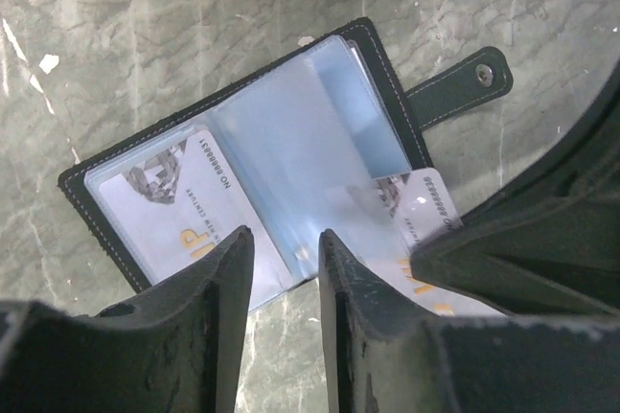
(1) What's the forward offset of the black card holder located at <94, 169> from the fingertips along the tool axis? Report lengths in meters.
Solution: About 0.038 m
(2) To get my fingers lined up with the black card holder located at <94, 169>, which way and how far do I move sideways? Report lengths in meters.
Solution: 0.085 m left
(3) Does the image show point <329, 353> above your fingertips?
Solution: No
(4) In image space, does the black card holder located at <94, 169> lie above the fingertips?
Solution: Yes
